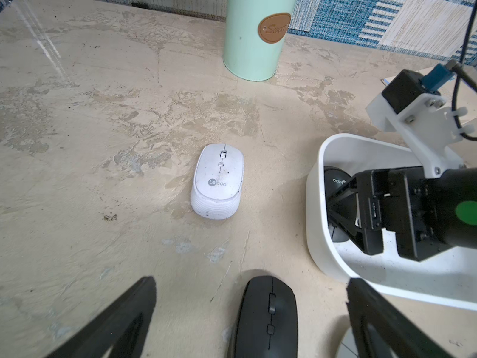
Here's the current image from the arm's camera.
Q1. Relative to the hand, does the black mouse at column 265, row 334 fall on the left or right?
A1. right

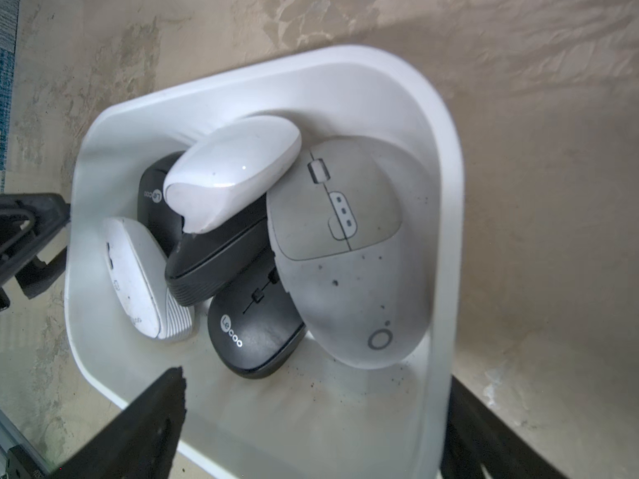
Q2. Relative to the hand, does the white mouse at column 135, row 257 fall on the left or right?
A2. left

